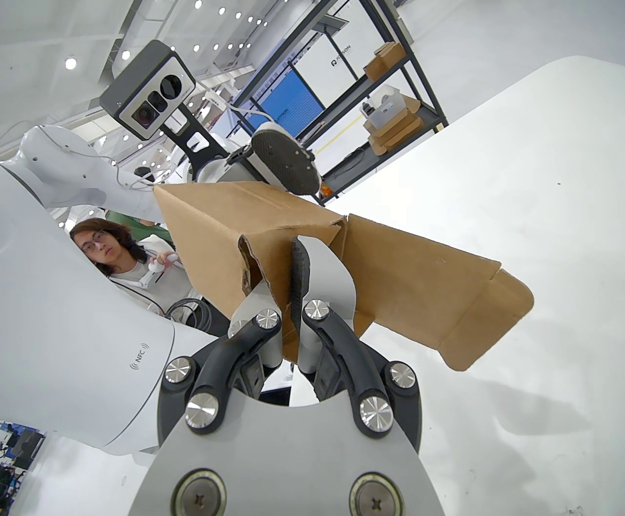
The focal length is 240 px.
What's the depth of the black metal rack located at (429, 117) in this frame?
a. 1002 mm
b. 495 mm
a
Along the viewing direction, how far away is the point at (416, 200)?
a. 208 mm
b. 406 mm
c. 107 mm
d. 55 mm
b
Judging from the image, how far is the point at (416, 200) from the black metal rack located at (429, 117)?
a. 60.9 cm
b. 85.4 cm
b
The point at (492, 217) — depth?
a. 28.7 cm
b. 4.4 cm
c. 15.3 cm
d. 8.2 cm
a
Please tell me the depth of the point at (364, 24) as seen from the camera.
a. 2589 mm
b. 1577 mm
a
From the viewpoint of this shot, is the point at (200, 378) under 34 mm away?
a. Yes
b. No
b
